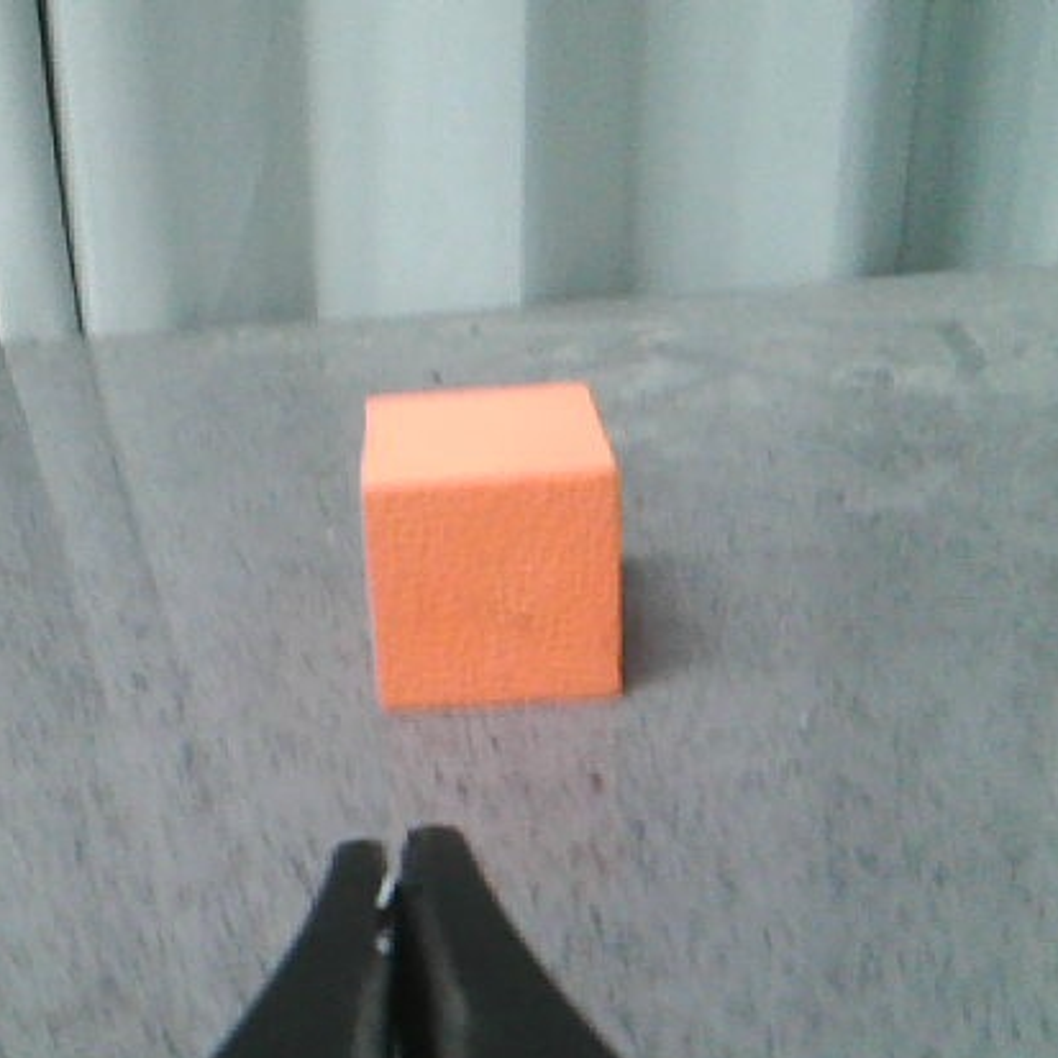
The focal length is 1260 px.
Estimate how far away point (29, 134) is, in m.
0.613
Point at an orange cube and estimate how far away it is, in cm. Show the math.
Location: (490, 485)
Opposite edges: (368, 552), (621, 537)
Apparent size = sqrt((621 - 368)^2 + (552 - 537)^2) = 253 px
Real size ≈ 5.8 cm
Distance = focal length * real size / apparent size = 1260 * 5.8 / 253 = 28.9 cm
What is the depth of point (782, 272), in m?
0.651
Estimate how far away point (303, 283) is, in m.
0.654
